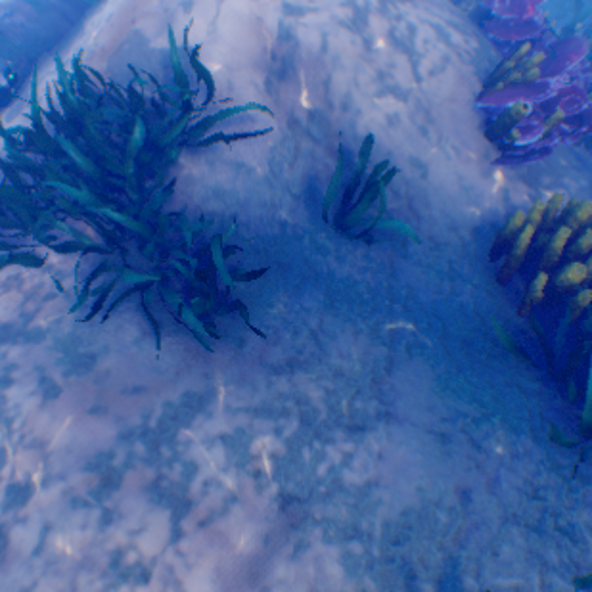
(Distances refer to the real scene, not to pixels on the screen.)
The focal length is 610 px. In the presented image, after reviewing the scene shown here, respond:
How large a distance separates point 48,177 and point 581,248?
5117 mm

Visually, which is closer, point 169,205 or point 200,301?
point 200,301

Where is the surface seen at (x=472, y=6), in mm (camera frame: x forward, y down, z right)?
(9959, -4499, 2724)

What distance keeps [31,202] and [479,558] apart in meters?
5.04

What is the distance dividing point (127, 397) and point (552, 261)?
4041 millimetres

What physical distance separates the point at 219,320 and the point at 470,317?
239 cm

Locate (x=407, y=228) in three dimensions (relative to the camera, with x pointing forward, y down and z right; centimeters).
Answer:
(587, -62, 103)

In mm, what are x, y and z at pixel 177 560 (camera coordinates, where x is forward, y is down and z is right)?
(4187, 1861, -841)

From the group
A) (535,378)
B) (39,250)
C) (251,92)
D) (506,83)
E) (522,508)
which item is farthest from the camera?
(506,83)

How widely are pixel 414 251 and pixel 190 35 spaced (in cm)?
336

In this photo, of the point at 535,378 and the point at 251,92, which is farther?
the point at 251,92

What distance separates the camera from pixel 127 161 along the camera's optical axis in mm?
5744

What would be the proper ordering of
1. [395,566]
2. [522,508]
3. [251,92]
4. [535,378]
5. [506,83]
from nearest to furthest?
[395,566], [522,508], [535,378], [251,92], [506,83]

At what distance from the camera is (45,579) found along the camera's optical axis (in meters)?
4.07

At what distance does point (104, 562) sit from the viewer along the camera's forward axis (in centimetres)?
416

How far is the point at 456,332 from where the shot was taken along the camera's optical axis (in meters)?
5.85

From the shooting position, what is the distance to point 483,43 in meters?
7.97

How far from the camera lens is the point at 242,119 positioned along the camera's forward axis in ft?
21.3

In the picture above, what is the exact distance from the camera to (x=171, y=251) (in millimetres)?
5515

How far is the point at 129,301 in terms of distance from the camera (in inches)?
221

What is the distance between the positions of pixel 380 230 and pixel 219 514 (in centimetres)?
335

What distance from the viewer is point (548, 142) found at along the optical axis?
6.86 metres
